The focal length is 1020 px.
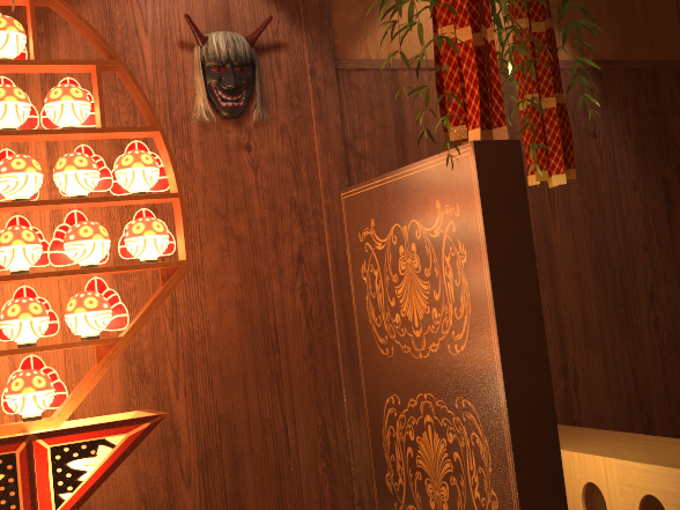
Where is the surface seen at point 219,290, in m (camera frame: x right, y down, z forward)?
(-0.46, 0.14, 4.02)

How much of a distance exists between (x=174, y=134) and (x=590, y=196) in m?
1.95

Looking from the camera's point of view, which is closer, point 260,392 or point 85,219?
point 85,219

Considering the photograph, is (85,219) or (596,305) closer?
(85,219)

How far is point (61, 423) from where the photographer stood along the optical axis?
316 centimetres

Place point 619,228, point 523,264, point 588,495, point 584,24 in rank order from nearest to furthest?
1. point 523,264
2. point 588,495
3. point 584,24
4. point 619,228

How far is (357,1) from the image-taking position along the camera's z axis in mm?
4354

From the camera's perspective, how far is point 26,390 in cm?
312

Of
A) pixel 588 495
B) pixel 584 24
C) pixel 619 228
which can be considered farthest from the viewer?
pixel 619 228

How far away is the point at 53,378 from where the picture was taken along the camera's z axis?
327 cm

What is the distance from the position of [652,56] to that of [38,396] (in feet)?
10.9

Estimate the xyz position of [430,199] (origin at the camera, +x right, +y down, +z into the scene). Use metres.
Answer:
(0.25, -0.15, 2.80)

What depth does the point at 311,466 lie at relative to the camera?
4083 mm

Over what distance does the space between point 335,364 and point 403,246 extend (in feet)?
4.26

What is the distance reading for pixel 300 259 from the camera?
13.6 feet

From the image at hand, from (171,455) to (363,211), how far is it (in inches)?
52.5

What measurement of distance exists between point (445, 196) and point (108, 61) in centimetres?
126

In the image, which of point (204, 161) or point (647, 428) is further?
point (647, 428)

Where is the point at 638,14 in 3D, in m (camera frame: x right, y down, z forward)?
(1.48, -1.19, 4.91)

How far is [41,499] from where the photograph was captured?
300 cm

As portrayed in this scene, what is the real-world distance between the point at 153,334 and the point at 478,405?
5.36 ft

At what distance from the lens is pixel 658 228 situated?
4826 millimetres

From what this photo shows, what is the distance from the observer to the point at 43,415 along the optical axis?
3746 millimetres
